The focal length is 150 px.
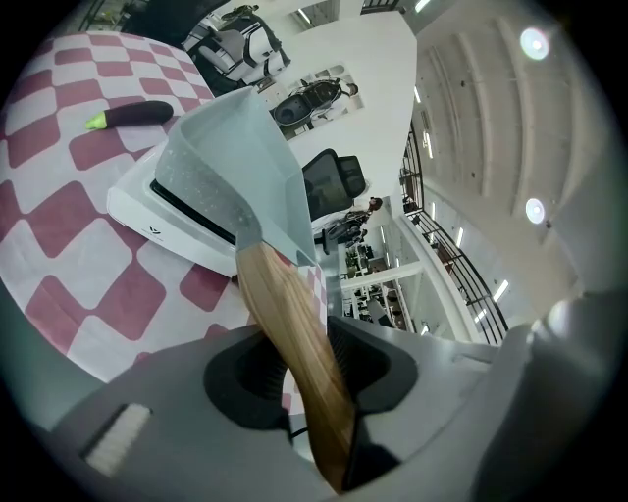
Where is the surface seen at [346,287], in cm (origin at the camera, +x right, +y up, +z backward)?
(106.7, -113.5, -416.9)

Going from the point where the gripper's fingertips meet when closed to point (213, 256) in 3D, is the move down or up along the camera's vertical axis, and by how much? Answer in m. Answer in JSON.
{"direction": "up", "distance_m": 0.044}

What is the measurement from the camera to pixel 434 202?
5842 mm

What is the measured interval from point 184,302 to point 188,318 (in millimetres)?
23

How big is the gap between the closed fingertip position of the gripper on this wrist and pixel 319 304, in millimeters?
541

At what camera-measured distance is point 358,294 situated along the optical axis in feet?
13.91

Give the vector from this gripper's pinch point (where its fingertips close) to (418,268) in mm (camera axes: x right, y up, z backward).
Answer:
(2985, -479, -3439)

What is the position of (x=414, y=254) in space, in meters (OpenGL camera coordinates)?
(3.211, -0.169, -4.010)

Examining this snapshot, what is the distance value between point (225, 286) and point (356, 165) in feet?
3.98

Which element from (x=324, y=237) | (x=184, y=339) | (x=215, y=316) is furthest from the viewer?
(x=324, y=237)

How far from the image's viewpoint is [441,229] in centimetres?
406.0

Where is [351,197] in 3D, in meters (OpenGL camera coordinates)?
(0.358, 0.444, -1.212)

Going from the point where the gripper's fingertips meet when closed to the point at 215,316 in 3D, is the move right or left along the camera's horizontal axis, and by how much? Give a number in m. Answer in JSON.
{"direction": "left", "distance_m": 0.163}

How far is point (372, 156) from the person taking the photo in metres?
2.78

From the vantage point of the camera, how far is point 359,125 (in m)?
2.35

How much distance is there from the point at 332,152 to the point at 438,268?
13.325 feet

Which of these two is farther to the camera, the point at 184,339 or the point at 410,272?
the point at 410,272

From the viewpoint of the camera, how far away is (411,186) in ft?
15.18

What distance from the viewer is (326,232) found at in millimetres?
1160

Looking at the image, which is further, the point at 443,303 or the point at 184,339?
the point at 443,303

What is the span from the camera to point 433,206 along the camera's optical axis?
5.96 meters

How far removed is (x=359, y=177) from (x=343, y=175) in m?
0.14

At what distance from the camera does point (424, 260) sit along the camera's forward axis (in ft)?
11.80

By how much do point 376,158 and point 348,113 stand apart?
111.5 centimetres

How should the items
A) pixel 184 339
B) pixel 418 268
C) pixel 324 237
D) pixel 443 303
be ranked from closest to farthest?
pixel 184 339 → pixel 324 237 → pixel 443 303 → pixel 418 268

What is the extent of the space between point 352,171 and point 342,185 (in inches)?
5.70
